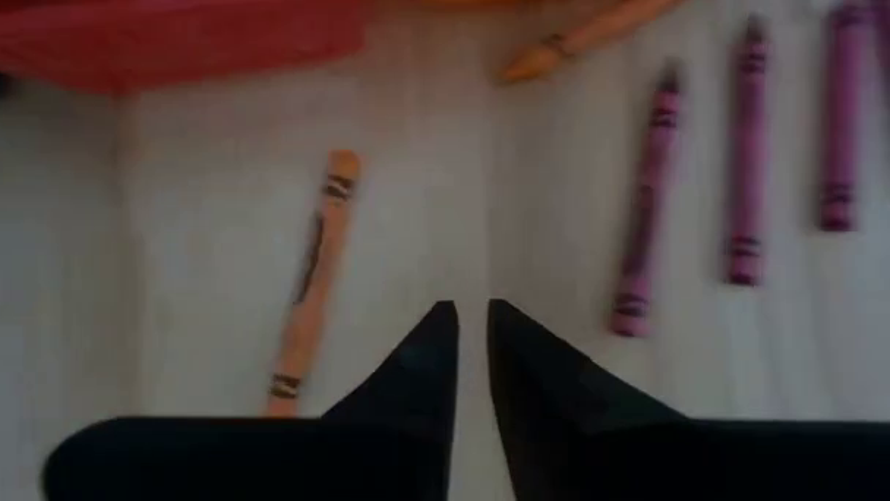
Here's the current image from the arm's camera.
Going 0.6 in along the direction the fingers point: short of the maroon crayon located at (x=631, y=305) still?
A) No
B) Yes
B
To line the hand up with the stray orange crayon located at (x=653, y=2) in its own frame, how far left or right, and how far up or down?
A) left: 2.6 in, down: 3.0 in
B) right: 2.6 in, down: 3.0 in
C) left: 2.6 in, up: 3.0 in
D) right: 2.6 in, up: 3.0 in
D
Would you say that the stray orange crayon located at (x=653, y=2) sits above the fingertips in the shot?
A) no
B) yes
B
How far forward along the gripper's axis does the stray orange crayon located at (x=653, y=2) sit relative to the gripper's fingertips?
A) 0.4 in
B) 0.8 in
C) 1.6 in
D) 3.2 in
D
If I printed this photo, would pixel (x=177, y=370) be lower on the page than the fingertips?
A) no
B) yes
B
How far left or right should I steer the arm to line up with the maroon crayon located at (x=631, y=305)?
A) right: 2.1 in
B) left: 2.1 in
A
